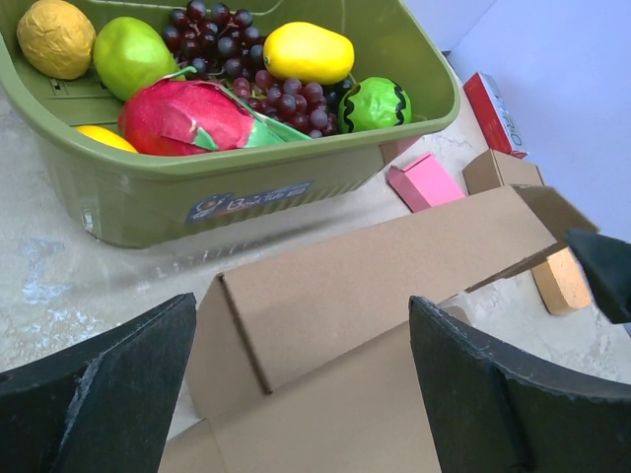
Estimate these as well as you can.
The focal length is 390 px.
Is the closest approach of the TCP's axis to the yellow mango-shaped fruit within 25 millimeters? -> no
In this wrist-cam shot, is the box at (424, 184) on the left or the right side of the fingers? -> right
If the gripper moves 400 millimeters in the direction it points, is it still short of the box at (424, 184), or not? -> no
